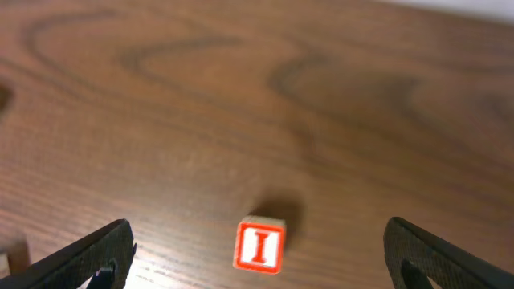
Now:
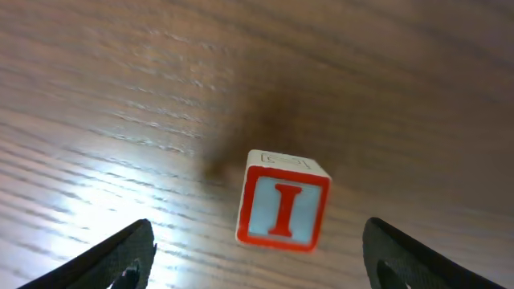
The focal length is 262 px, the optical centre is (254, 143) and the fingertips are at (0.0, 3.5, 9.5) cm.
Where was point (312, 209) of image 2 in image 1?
[275, 246]
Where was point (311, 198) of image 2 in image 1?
[274, 239]
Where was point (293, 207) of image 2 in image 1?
[265, 245]
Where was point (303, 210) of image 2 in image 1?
[271, 246]
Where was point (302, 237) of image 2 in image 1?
[271, 263]
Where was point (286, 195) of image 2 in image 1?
[260, 238]
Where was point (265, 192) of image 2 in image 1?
[249, 237]
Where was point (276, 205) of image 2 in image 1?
[256, 244]
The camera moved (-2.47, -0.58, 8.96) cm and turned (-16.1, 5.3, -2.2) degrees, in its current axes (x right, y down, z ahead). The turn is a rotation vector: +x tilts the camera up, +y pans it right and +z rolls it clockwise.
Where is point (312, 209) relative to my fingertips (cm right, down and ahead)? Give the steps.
Same point in image 1: (275, 246)
Lens distortion: small
With the camera's turn undone = (275, 246) rotated by (16.1, -5.3, 2.2) degrees = (248, 168)
Parallax in x = 248 - 312 = -64 px
Pixels from centre = 248 - 254 = -6 px
Depth = (focal length * move right - pixels from centre * move ahead) / parallax = (262 * (-2.47) - (-6) * 8.96) / (-64) = (-647.14 - (-53.76)) / (-64) = -593.38 / (-64) = 9.3 cm
Right of the camera = (x - centre x) * depth / focal length = (312 - 254) * 9.3 / 262 = 2.1 cm
Down from the camera = (y - centre y) * depth / focal length = (209 - 143) * 9.3 / 262 = 2.3 cm
From the fingertips = (right, down, depth) - fingertips = (2.1, 2.3, 9.3) - (0.0, 3.5, 9.5) = (2.1, -1.2, -0.2) cm
Between the fingers? maybe
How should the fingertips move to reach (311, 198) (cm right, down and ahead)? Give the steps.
Same point in image 1: (274, 239)
Lens distortion: small
With the camera's turn undone = (274, 239) rotated by (16.1, -5.3, 2.2) degrees = (247, 161)
Parallax in x = 247 - 311 = -64 px
Pixels from centre = 247 - 254 = -7 px
Depth = (focal length * move right - pixels from centre * move ahead) / parallax = (262 * (-2.47) - (-7) * 8.96) / (-64) = (-647.14 - (-62.72)) / (-64) = -584.42 / (-64) = 9.1 cm
Right of the camera = (x - centre x) * depth / focal length = (311 - 254) * 9.1 / 262 = 2.0 cm
Down from the camera = (y - centre y) * depth / focal length = (198 - 143) * 9.1 / 262 = 1.9 cm
From the fingertips = (right, down, depth) - fingertips = (2.0, 1.9, 9.1) - (0.0, 3.5, 9.5) = (2.0, -1.6, -0.4) cm
Between the fingers? maybe
